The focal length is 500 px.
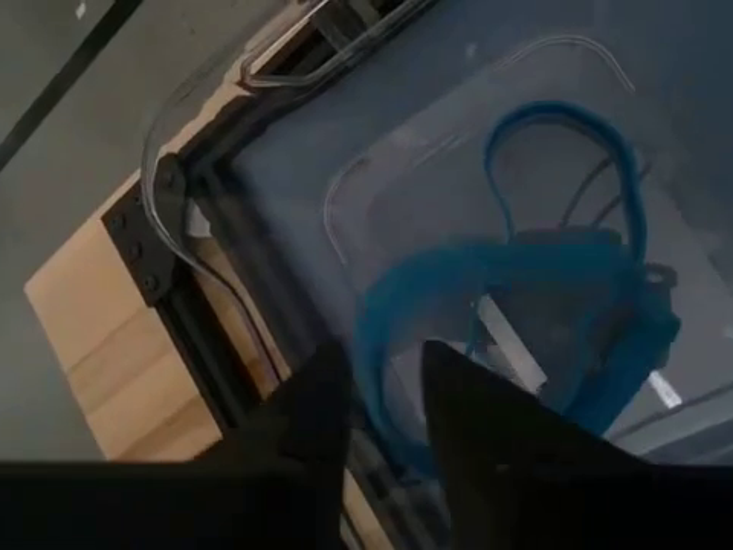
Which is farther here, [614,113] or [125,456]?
[125,456]

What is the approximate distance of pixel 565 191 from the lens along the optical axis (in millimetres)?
206

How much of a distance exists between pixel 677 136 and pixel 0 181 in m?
1.988

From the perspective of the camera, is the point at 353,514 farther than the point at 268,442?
Yes

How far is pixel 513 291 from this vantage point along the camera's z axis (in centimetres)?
21.3

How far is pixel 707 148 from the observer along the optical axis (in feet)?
0.625

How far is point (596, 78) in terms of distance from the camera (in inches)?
7.90

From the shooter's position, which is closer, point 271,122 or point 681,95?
point 681,95

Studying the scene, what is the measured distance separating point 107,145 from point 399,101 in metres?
1.474

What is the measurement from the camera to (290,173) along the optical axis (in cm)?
24.8

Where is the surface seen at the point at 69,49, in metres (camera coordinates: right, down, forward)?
(-0.914, -0.693, 1.471)

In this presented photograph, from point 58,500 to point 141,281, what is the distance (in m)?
0.252

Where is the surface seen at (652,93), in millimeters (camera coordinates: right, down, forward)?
(110, -70, 195)

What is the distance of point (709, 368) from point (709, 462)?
0.036 meters

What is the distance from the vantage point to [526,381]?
0.703 ft

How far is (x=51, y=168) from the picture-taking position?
60.10 inches

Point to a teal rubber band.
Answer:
(532,260)

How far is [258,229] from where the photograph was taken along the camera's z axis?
9.76 inches
